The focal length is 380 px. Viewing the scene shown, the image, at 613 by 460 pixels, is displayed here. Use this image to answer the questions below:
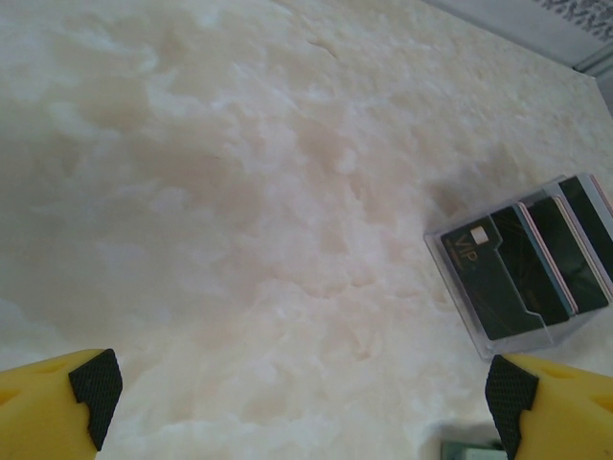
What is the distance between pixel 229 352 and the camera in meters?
0.190

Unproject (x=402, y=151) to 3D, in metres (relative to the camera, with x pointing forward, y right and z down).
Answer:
(0.312, 0.085, -0.067)

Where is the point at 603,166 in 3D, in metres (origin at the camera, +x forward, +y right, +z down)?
(0.534, 0.436, -0.096)

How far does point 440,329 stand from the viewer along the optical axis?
0.268m

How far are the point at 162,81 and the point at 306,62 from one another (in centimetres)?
11.7

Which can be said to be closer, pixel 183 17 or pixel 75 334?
pixel 75 334

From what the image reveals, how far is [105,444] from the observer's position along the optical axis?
153 mm

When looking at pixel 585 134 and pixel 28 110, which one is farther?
pixel 585 134

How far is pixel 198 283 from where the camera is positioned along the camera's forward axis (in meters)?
0.194

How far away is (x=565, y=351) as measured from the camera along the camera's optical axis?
33.6 centimetres

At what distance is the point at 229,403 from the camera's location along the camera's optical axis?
0.182m

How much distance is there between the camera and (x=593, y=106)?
59.5 centimetres

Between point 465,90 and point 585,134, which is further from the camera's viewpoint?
point 585,134

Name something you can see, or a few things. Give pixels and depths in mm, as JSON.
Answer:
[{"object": "card holder", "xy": [517, 268], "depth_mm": 260}]

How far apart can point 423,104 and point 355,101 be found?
0.087 meters

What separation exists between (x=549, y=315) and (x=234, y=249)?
0.216m

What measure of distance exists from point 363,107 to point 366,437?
0.238m

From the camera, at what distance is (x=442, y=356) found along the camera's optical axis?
261 millimetres
